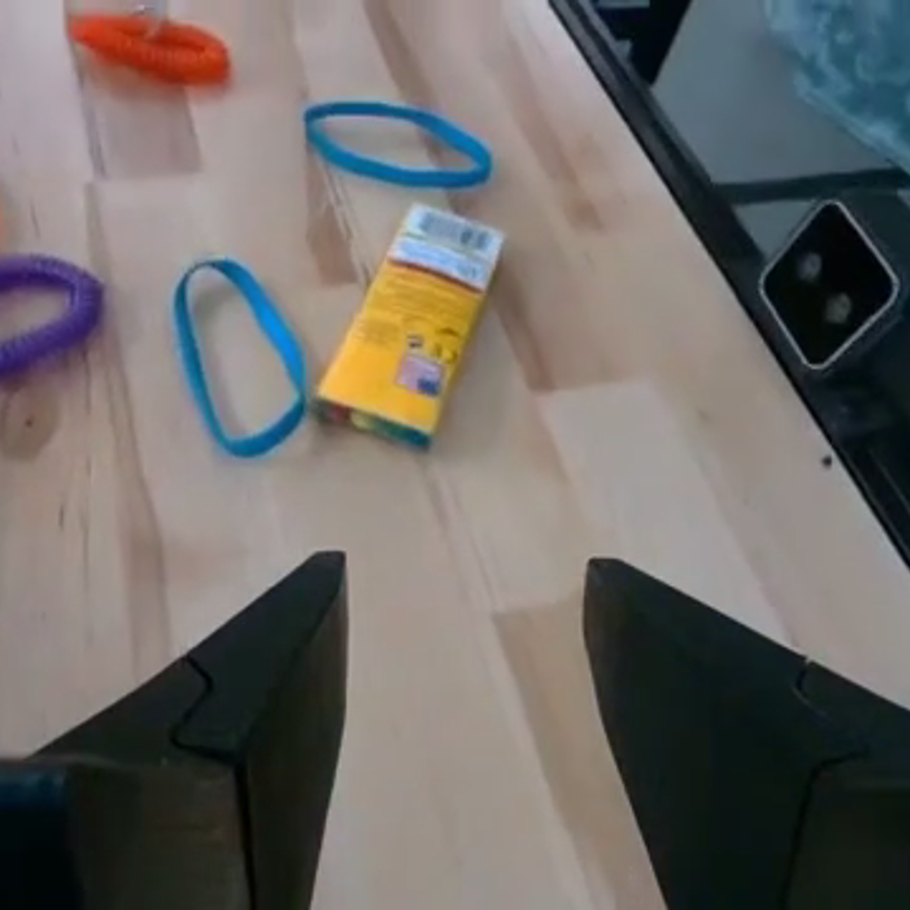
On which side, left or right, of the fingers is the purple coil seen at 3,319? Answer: The purple coil seen at 3,319? left.
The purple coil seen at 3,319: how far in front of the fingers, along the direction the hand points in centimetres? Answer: Something like 15.9 cm.
